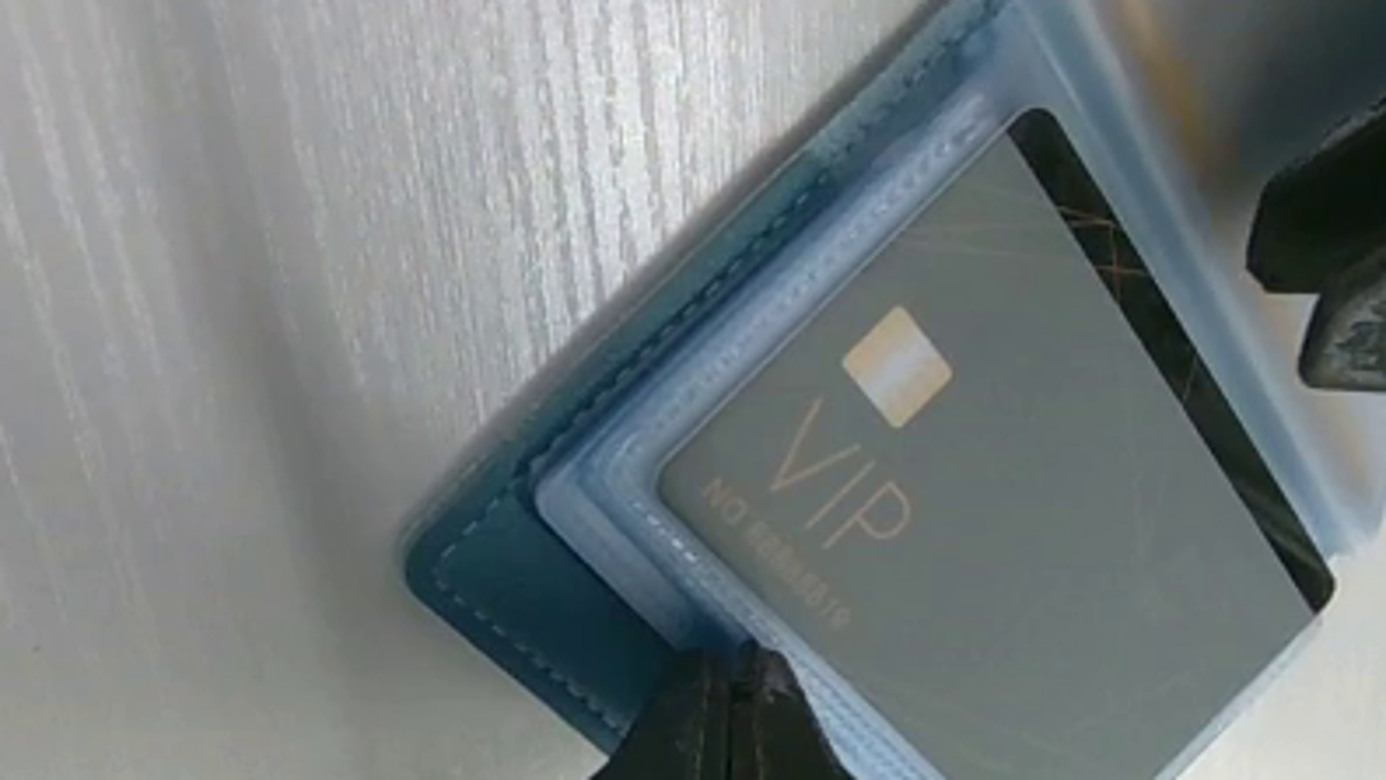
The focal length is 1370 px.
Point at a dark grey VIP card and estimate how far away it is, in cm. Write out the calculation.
Location: (981, 505)
Endpoints: (851, 680), (1178, 354)
Size in pixels = sqrt((1178 - 851)^2 + (680 - 354)^2) = 462 px
Actual size: about 5.3 cm
Distance from the camera = focal length * actual size / size in pixels = 1370 * 5.3 / 462 = 15.7 cm
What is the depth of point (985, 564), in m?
0.154
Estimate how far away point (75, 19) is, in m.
0.104
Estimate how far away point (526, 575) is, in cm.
13.7
